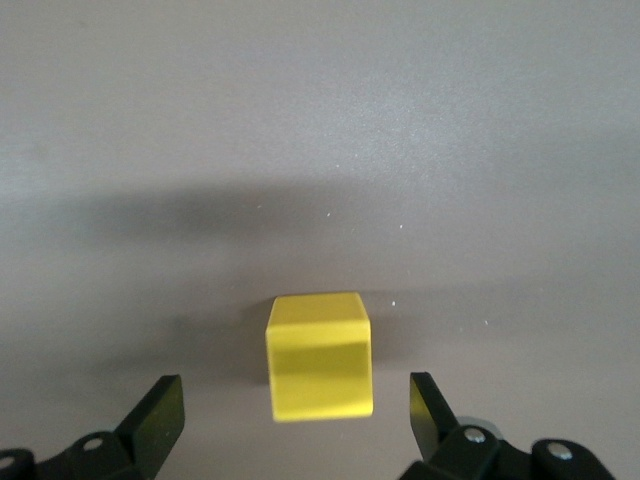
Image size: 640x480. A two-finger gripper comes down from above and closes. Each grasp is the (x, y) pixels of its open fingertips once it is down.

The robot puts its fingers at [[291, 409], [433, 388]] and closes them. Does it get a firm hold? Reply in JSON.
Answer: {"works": false, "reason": "slips"}

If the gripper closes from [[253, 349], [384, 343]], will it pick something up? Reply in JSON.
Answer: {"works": true}

